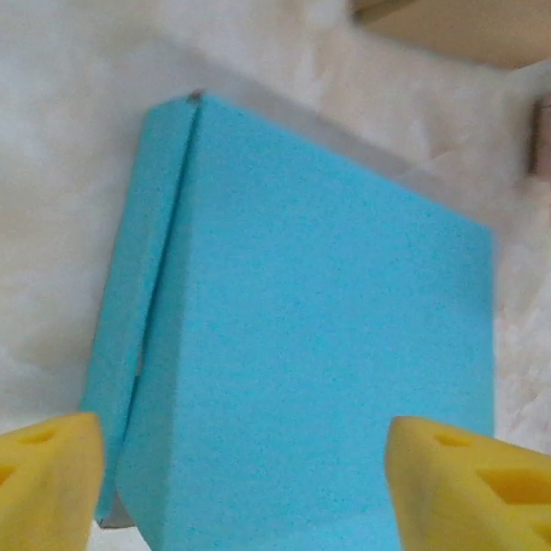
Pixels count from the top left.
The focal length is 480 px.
1. To center the gripper on the box near (300, 303), go left or right?
right
2. Ignoring left-right and up-down, how far ahead of the fingers along the tool axis is the box near (300, 303)? A rough figure will do.
3 inches
